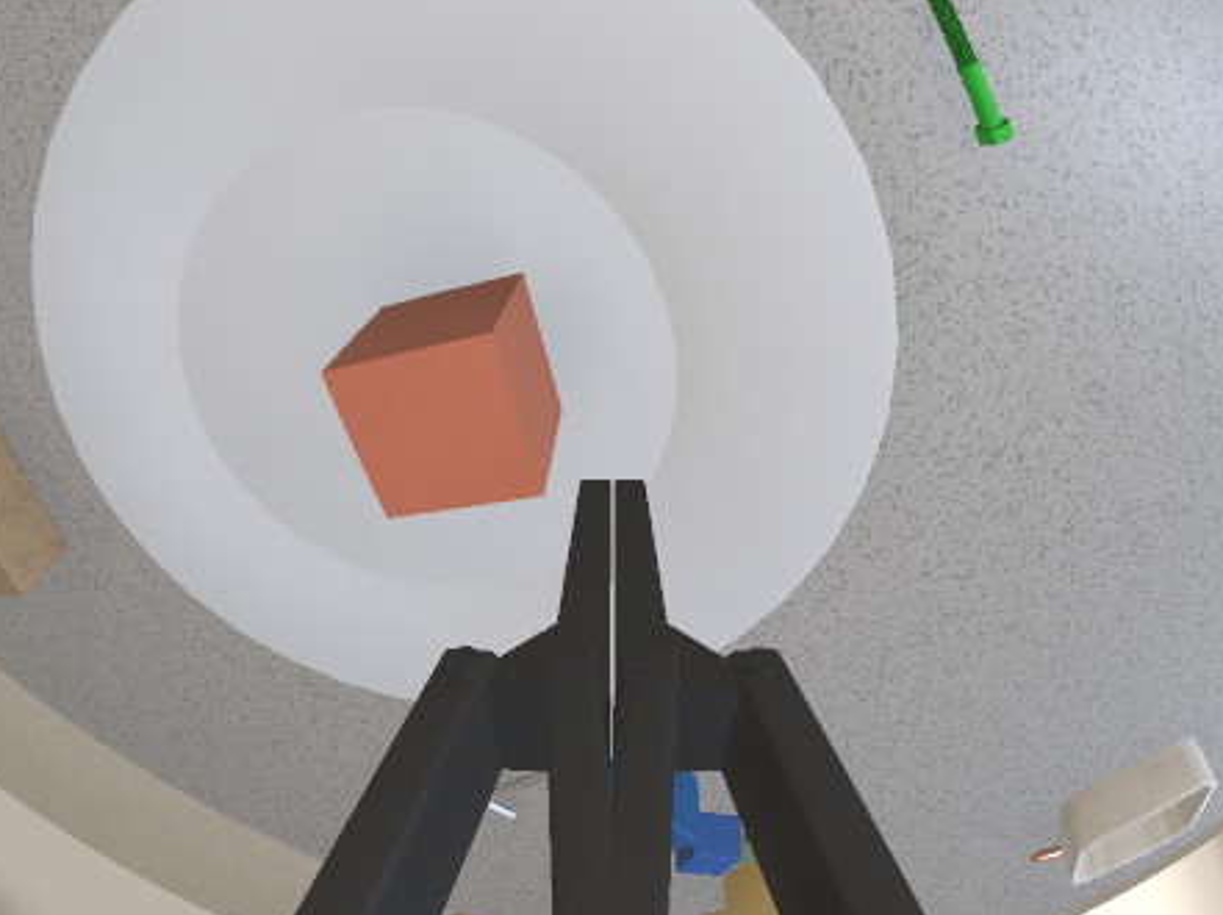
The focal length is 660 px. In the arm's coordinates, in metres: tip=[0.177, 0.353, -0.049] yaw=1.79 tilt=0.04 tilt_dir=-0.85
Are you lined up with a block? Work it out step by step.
Block: at (714, 847)
Where the gripper would land: (618, 409)
Offset right in the image ≈ 0.051 m
Offset up in the image ≈ -0.237 m
Image right, in the arm's axes = (cos(yaw), sin(yaw)) = (cos(1.79), sin(1.79)) = (-0.217, 0.976)
Image up, in the arm's axes = (-sin(yaw), cos(yaw)) = (-0.976, -0.217)
Move = offset right × image right + offset up × image up = 0.051 × (-0.217, 0.976) + (-0.237) × (-0.976, -0.217) = (0.220, 0.101) m
Goal = tip + move = (0.177, 0.353) + (0.220, 0.101) = (0.397, 0.454) m
Length of the move = √(0.220² + 0.101²) = 0.242 m
Lined up (within 0.02 m)? 0.242 ≥ 0.02, so no
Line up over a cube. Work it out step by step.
Cube: at (450, 400)
Where the gripper would land: (618, 409)
Offset right in the image ≈ -0.034 m
Offset up in the image ≈ 0.023 m
Image right, in the arm's axes = (cos(yaw), sin(yaw)) = (cos(1.79), sin(1.79)) = (-0.217, 0.976)
Image up, in the arm's axes = (-sin(yaw), cos(yaw)) = (-0.976, -0.217)
Move = offset right × image right + offset up × image up = -0.034 × (-0.217, 0.976) + 0.023 × (-0.976, -0.217) = (-0.015, -0.038) m
Goal = tip + move = (0.177, 0.353) + (-0.015, -0.038) = (0.162, 0.315) m
Length of the move = √((-0.015)² + (-0.038)²) = 0.041 m
Lined up before the move (within 0.02 m)? 0.041 ≥ 0.02, so no
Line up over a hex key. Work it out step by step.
Hex key: at (511, 788)
Where the gripper would land: (618, 409)
Offset right in the image ≈ -0.049 m
Offset up in the image ≈ -0.207 m
Image right, in the arm's axes = (cos(yaw), sin(yaw)) = (cos(1.79), sin(1.79)) = (-0.217, 0.976)
Image up, in the arm's axes = (-sin(yaw), cos(yaw)) = (-0.976, -0.217)
Move = offset right × image right + offset up × image up = -0.049 × (-0.217, 0.976) + (-0.207) × (-0.976, -0.217) = (0.213, -0.003) m
Goal = tip + move = (0.177, 0.353) + (0.213, -0.003) = (0.390, 0.350) m
Length of the move = √(0.213² + (-0.003)²) = 0.213 m
Lined up before the move (within 0.02 m)? 0.213 ≥ 0.02, so no
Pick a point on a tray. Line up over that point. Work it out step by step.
Tray: at (1130, 805)
Where the gripper would land: (618, 409)
Offset right in the image ≈ 0.327 m
Offset up in the image ≈ -0.256 m
Image right, in the arm's axes = (cos(yaw), sin(yaw)) = (cos(1.79), sin(1.79)) = (-0.217, 0.976)
Image up, in the arm's axes = (-sin(yaw), cos(yaw)) = (-0.976, -0.217)
Move = offset right × image right + offset up × image up = 0.327 × (-0.217, 0.976) + (-0.256) × (-0.976, -0.217) = (0.179, 0.375) m
Goal = tip + move = (0.177, 0.353) + (0.179, 0.375) = (0.356, 0.728) m
Length of the move = √(0.179² + 0.375²) = 0.416 m
Lined up before the move (within 0.02 m)? 0.416 ≥ 0.02, so no
